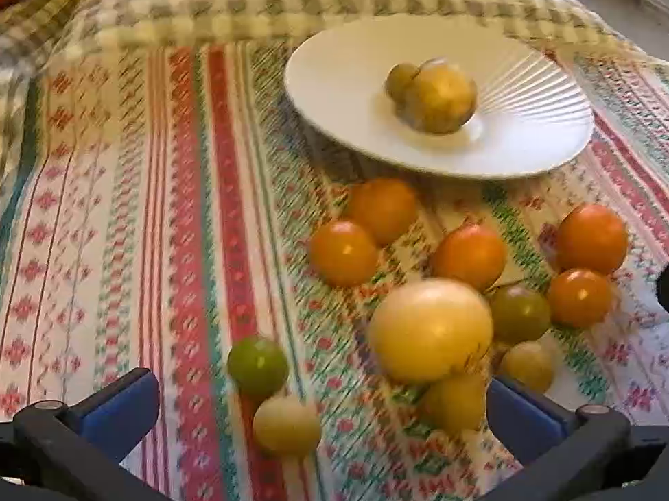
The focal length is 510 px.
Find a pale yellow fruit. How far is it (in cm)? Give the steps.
Position in the image: (431, 329)
Opposite edges: (371, 348), (490, 312)
Span in pixels = √((490 - 371)² + (348 - 312)²) = 124 px
True span ≈ 5.3 cm
Distance from the camera = focal length · true span / span in pixels = 510 · 5.3 / 124 = 21.8 cm
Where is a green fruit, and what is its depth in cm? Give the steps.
Position in the image: (256, 360)
Opposite edges: (233, 380), (282, 351)
Span in pixels = √((282 - 233)² + (380 - 351)²) = 57 px
True span ≈ 2.5 cm
Distance from the camera = focal length · true span / span in pixels = 510 · 2.5 / 57 = 22.4 cm
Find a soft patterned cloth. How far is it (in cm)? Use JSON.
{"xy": [172, 196], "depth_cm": 31.5}
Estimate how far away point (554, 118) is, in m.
0.326
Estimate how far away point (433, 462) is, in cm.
20.5
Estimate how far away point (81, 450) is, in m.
0.075
